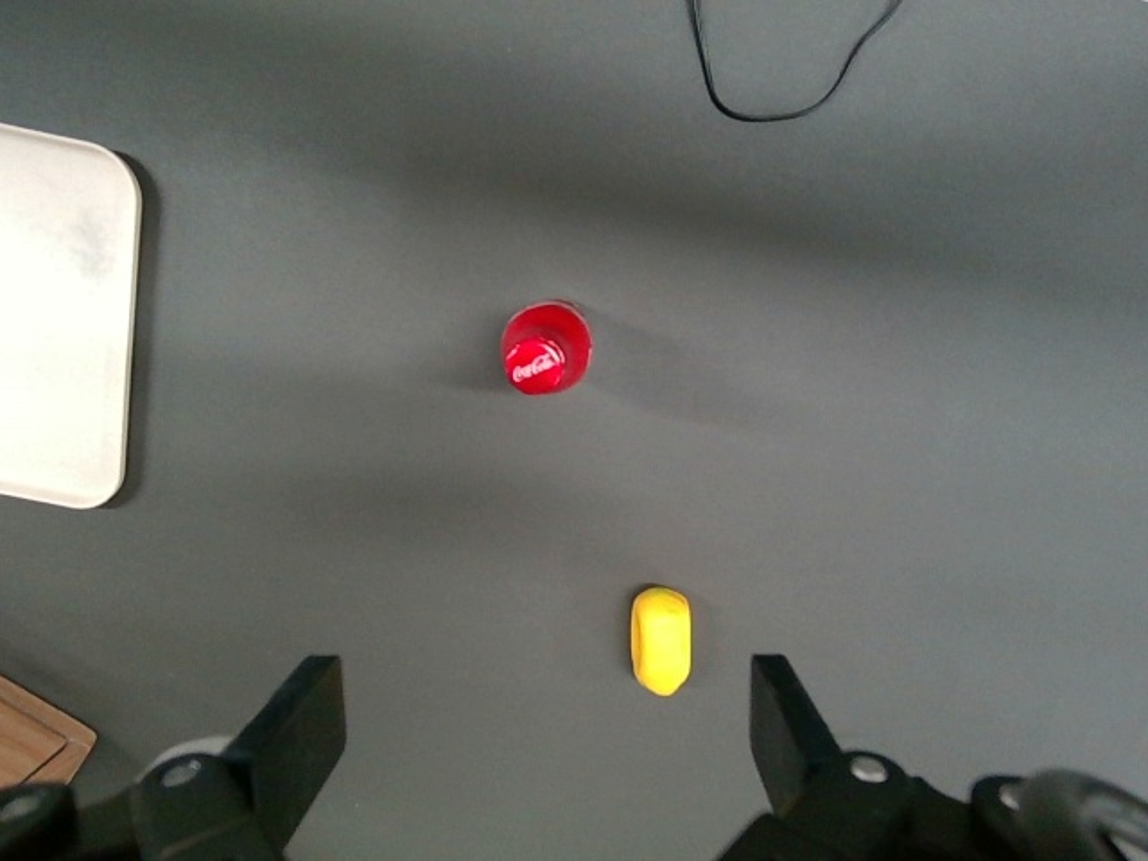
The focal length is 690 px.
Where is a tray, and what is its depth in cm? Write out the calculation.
Pixel: (63, 343)
Edges: (70, 139), (70, 506)
Size in the image = 506 - 139 = 367 px
Physical size: about 27.0 cm
Depth = focal length * physical size / size in the image = 690 * 27.0 / 367 = 50.8 cm
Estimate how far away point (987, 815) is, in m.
0.089
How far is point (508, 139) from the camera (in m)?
0.473
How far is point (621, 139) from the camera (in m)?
0.472
